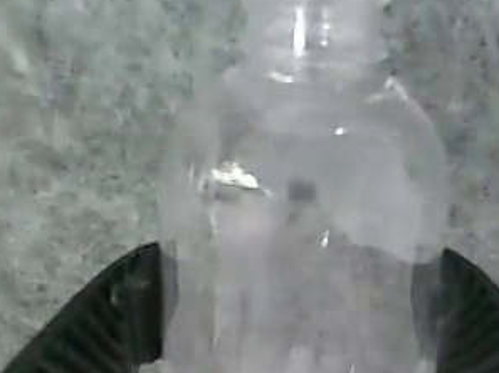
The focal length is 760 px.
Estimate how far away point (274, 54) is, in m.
0.12
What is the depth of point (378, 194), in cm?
12.2
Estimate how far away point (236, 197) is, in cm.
12.2
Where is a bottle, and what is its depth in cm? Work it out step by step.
Pixel: (304, 178)
Edge pixels: (163, 250), (441, 250)
Size in the image = 441 - 163 = 278 px
True size ≈ 4.6 cm
Distance from the camera = focal length × true size / size in the image = 760 × 4.6 / 278 = 12.6 cm
